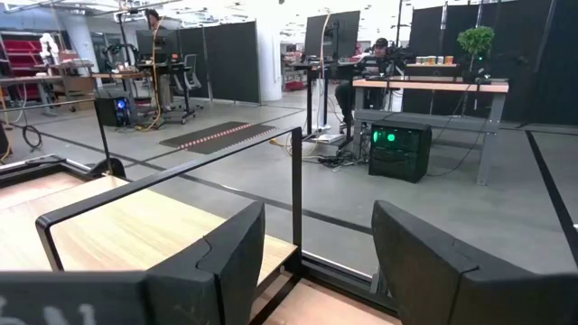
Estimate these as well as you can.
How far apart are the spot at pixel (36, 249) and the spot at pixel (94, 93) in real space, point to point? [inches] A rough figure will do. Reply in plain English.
In the real scene, the spot at pixel (36, 249) and the spot at pixel (94, 93) are separated by 171 inches, point to point.
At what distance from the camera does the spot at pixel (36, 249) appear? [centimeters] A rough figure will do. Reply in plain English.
Seen from the camera, the spot at pixel (36, 249) lies at a depth of 31 centimeters.
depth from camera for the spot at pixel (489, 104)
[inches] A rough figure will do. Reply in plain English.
The range from the camera to the spot at pixel (489, 104) is 101 inches.
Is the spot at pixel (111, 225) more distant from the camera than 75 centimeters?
nope
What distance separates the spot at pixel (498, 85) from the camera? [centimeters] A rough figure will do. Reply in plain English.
The z-distance from the camera to the spot at pixel (498, 85) is 192 centimeters.
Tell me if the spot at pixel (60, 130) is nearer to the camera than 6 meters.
yep
